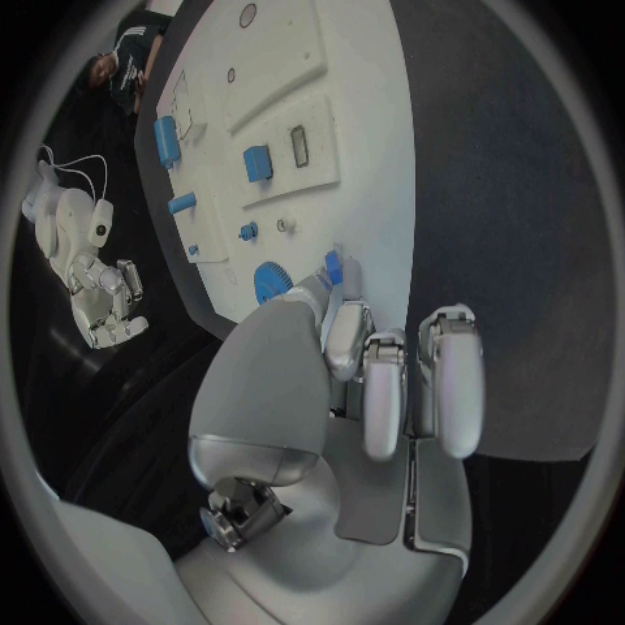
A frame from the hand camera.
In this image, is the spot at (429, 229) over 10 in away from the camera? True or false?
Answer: False
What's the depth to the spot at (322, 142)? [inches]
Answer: The camera sees the spot at (322, 142) at a depth of 4.3 in.
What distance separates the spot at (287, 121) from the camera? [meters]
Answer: Looking through the camera, the spot at (287, 121) is about 0.110 m away.
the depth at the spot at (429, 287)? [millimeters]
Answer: Relative to the camera, the spot at (429, 287) sits at a depth of 131 mm.
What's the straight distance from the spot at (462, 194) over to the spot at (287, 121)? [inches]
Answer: The 3D distance between the spot at (462, 194) and the spot at (287, 121) comes to 5.4 in.
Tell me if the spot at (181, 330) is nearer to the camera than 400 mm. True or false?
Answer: False
